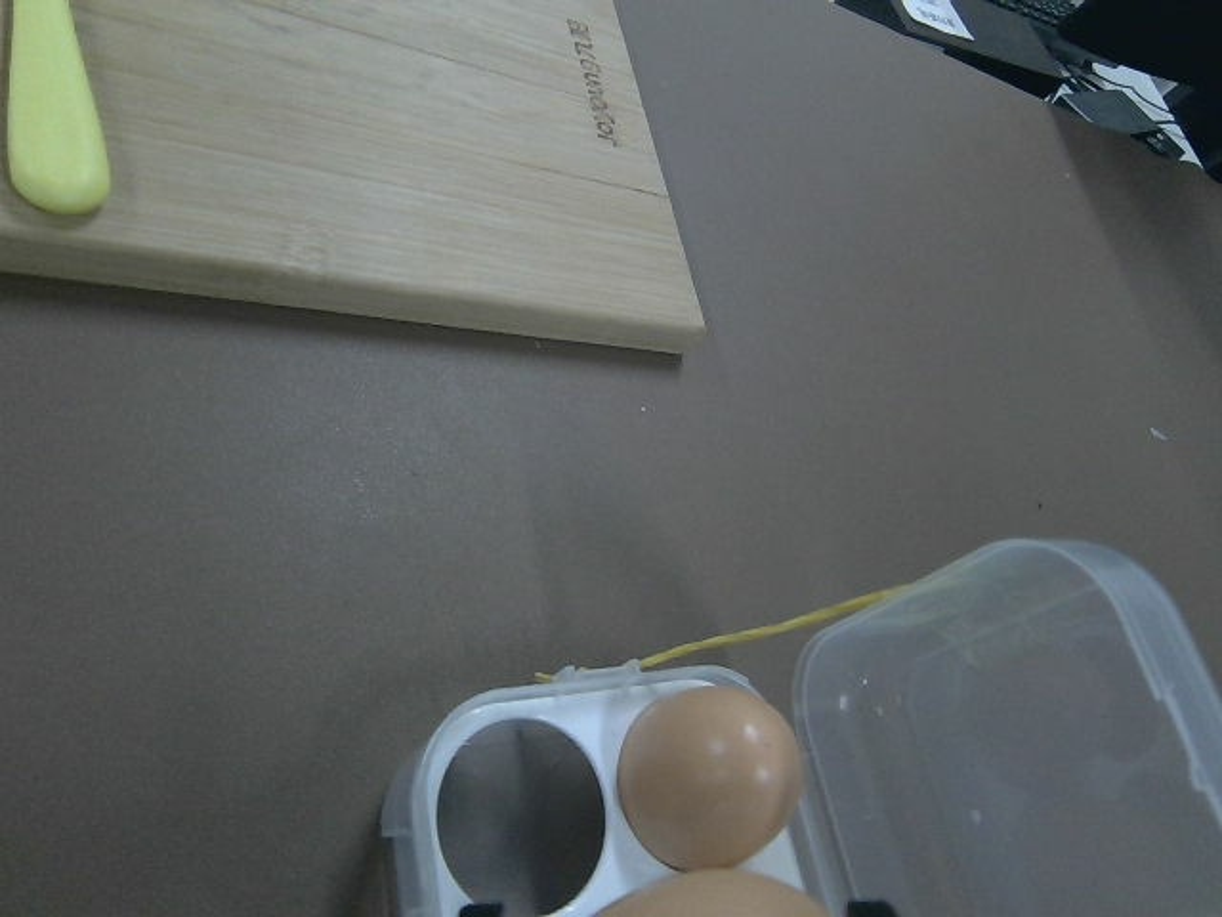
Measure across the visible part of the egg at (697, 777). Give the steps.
Real size ≈ 4.2 cm
Endpoints: (617, 777), (799, 777)
Apparent size = 799 - 617 = 182 px
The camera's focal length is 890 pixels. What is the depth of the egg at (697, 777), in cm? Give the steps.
Depth = focal length · real size / apparent size = 890 · 4.2 / 182 = 20.5 cm
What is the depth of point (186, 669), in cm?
20.7
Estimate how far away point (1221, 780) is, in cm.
14.6
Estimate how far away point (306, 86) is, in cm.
28.5
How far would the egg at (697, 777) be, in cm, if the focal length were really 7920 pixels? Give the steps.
Depth = focal length · real size / apparent size = 7920 · 4.2 / 182 = 182.8 cm
